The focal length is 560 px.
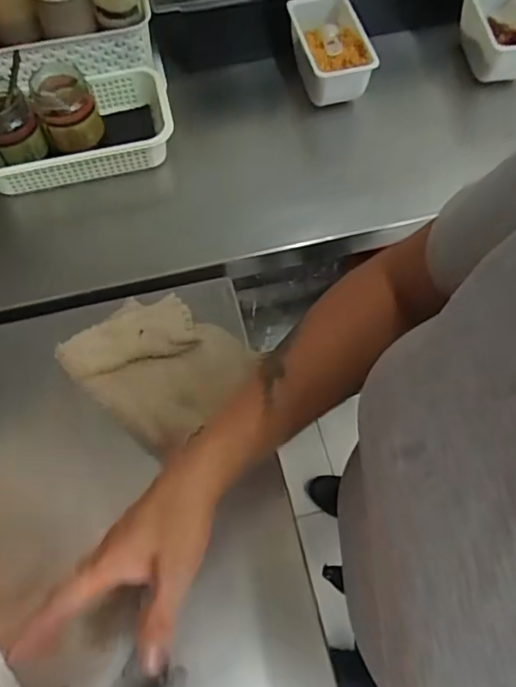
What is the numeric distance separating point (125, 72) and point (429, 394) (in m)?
0.567

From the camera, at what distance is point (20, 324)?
56.3cm

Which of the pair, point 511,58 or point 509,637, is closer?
point 509,637

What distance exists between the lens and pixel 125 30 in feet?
2.026

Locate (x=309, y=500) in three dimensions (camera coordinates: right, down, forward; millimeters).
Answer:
(113, 351, 1246)

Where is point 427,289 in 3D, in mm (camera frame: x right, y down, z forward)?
(119, -38, 394)

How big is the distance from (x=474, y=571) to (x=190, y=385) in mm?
319

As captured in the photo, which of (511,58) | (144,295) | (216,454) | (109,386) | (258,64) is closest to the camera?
(216,454)

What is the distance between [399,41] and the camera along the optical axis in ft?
2.468

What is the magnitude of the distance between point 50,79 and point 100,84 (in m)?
0.065

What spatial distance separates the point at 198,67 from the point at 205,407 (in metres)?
0.464

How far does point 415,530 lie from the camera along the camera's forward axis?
0.261 meters

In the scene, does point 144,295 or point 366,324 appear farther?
point 144,295

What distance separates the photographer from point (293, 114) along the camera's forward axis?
687 millimetres

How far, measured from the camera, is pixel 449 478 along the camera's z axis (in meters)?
0.253

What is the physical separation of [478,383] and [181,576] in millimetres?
220

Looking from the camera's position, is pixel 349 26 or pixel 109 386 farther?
pixel 349 26

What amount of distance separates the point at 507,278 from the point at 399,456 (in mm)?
100

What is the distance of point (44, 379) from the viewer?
1.952ft

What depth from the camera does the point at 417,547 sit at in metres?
0.258

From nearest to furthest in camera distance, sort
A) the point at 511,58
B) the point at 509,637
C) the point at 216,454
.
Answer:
the point at 509,637, the point at 216,454, the point at 511,58

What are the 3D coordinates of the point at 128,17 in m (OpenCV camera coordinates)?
(-0.143, -0.360, 0.609)

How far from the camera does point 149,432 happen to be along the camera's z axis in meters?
0.496
